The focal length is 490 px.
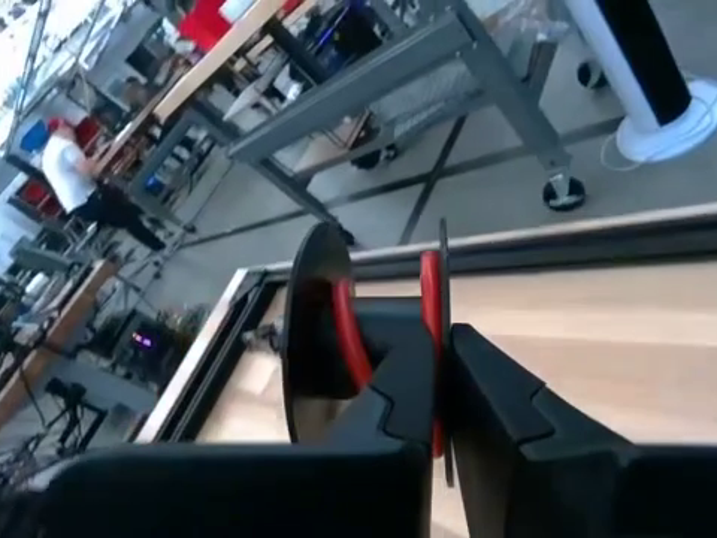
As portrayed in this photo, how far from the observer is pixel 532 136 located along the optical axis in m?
1.285

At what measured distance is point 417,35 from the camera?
3.822 ft

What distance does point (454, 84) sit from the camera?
137.6 cm

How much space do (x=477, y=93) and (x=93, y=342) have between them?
6.749 ft

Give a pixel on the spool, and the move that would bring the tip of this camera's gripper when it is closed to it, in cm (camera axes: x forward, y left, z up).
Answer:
(432,305), offset (-0.3, 0.2, 1.0)

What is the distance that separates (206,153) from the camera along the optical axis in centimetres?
504.2

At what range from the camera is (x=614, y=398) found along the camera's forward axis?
25.9 cm

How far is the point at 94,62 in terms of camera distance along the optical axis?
4.599 meters

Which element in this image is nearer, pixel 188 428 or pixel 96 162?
pixel 188 428

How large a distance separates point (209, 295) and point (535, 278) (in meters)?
3.182

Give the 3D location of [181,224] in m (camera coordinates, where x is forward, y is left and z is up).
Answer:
(4.641, 1.643, 0.414)

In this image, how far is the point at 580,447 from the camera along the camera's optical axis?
0.056m

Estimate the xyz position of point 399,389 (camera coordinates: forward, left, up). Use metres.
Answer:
(0.074, -0.006, -0.018)

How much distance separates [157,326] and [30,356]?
85.7cm

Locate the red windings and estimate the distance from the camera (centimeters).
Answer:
[348,342], 12.3 centimeters

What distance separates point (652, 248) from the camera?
0.280 meters

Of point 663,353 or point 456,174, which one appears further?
point 456,174

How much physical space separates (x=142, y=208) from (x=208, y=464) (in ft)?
16.239

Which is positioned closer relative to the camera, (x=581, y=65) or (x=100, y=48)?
(x=581, y=65)
